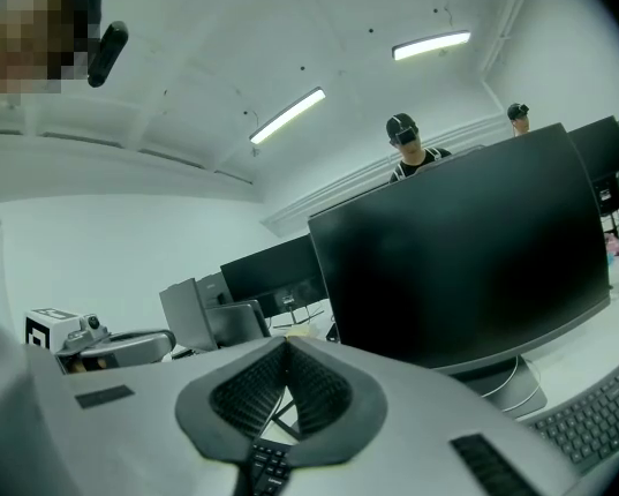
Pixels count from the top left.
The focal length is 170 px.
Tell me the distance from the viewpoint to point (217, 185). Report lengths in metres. Roughly 2.854 metres.
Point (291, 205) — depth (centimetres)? Point (291, 205) sits about 339.5 centimetres away.
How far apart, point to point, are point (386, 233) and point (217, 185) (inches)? Approximately 132.9 inches.
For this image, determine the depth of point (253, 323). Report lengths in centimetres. I'd estimate 70.8 centimetres.
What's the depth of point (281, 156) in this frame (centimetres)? Around 342.8 centimetres.
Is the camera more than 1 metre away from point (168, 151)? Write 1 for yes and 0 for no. 1
